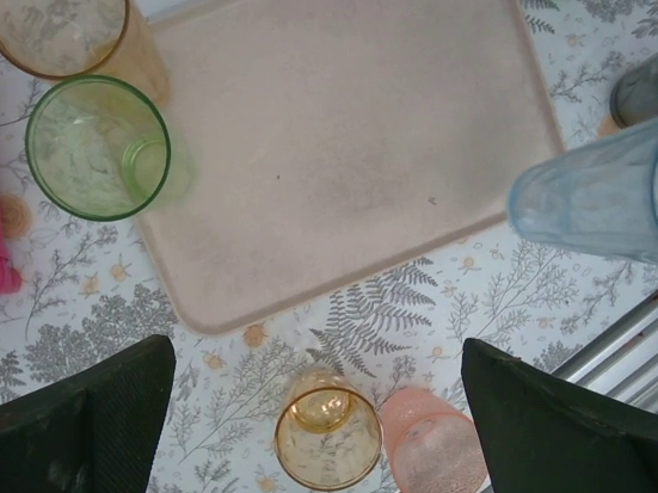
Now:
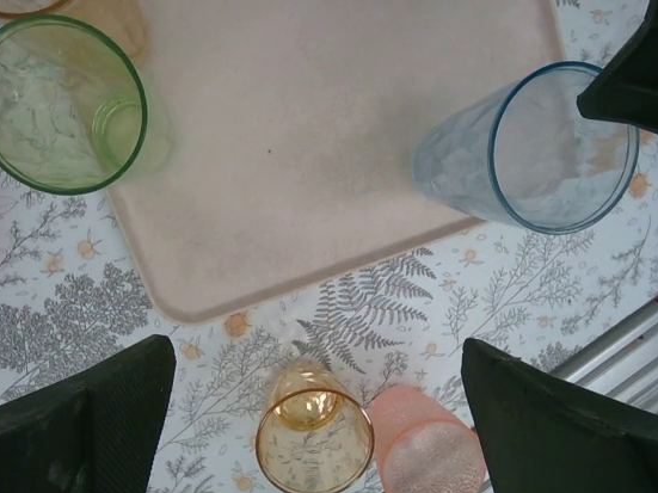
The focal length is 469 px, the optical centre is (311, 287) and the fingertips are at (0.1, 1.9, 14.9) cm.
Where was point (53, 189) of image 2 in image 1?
[90, 216]
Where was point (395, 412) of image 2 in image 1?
[404, 410]
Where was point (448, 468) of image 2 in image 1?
[457, 463]
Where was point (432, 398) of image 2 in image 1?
[441, 398]
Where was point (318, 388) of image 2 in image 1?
[327, 387]
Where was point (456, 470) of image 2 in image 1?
[464, 464]
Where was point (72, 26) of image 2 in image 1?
[106, 82]
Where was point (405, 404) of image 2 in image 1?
[413, 403]
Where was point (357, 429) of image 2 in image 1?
[370, 429]
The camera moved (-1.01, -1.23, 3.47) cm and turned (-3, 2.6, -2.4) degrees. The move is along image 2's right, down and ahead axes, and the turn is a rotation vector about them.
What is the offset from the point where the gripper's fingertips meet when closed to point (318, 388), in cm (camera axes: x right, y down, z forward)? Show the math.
Match in image 1: (327, 387)
Lens distortion: small
Without the rotation = (327, 387) rotated by (3, -2.6, 2.4) degrees = (302, 362)
Parallax in y = 362 - 388 = -26 px
Pixels from centre = 362 - 287 = 75 px
Depth = (focal length * move down - pixels from centre * move ahead) / parallax = (469 * (-1.23) - 75 * 3.47) / (-26) = (-576.87 - 260.25) / (-26) = -837.12 / (-26) = 32.2 cm
Right of the camera = (x - centre x) * depth / focal length = (318 - 311) * 32.2 / 469 = 0.5 cm
Down from the camera = (y - centre y) * depth / focal length = (388 - 287) * 32.2 / 469 = 6.9 cm
Offset = (right, down, depth) - fingertips = (0.5, 6.9, 32.2) - (0.1, 1.9, 14.9) = (0.4, 5.0, 17.3) cm
Between the fingers? no
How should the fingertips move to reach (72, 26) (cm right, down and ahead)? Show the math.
Match in image 1: (106, 82)
Lens distortion: small, but the point shifts too little to triangulate reliably
Estimated depth: about 22.0 cm
Right of the camera: about -11.4 cm
Down from the camera: about -12.4 cm
Offset = (right, down, depth) - fingertips = (-11.4, -12.4, 22.0) - (0.1, 1.9, 14.9) = (-11.5, -14.3, 7.1) cm
Between the fingers? no
